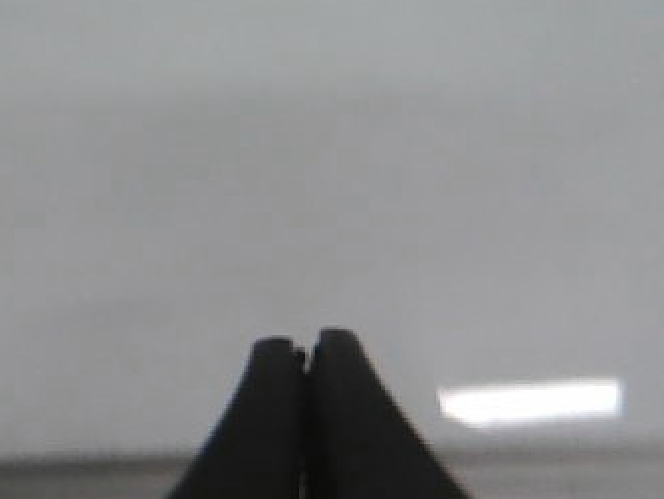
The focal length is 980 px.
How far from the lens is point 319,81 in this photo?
8.43 inches

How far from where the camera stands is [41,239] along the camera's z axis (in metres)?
0.218

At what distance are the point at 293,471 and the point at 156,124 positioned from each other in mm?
140

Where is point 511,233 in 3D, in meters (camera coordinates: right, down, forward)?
(0.040, -0.004, 0.219)

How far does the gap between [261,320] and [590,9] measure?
9.9cm

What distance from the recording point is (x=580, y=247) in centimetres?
22.0

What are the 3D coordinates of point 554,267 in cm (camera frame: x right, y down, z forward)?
(4.9, 0.4, 22.0)

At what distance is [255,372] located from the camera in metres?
0.104

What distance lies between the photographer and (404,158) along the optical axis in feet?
0.711

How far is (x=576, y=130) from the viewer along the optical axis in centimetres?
21.6

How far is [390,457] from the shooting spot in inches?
3.49

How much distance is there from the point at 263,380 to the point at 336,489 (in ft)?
0.067

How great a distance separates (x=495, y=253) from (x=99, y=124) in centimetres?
9.2

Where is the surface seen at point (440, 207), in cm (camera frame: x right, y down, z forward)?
(2.4, -0.9, 21.8)

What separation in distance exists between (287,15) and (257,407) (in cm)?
13.2

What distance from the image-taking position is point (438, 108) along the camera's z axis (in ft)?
0.706

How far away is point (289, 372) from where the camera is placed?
0.105 m

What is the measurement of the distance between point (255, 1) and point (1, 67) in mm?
57
